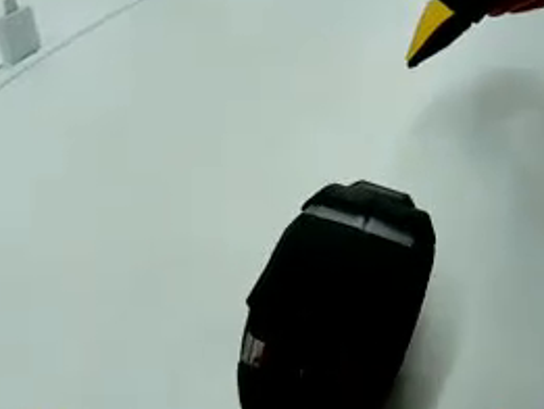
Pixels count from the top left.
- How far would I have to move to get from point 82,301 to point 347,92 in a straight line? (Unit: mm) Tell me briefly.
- Around 230 millimeters.
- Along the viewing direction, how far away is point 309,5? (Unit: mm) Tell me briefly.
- 448 millimeters from the camera.
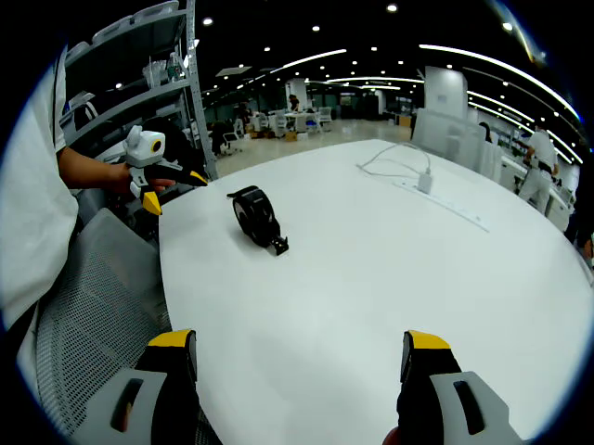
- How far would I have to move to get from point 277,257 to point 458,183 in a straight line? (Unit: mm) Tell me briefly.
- Around 654 millimeters.
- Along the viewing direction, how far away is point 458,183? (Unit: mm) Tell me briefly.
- 495 millimeters from the camera.
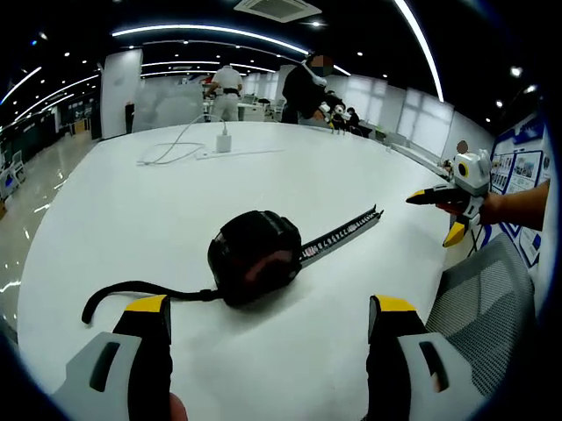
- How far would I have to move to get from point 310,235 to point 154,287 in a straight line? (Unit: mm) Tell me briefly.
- Around 218 millimeters.
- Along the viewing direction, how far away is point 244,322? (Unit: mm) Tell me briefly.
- 153 millimeters from the camera.
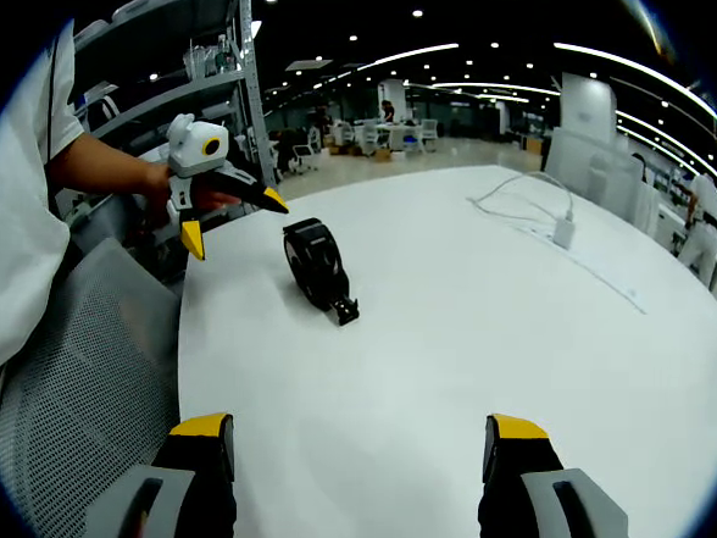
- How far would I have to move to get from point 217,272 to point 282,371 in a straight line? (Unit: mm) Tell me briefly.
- Around 227 millimeters.
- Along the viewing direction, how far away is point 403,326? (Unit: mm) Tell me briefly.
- 251 millimeters from the camera.
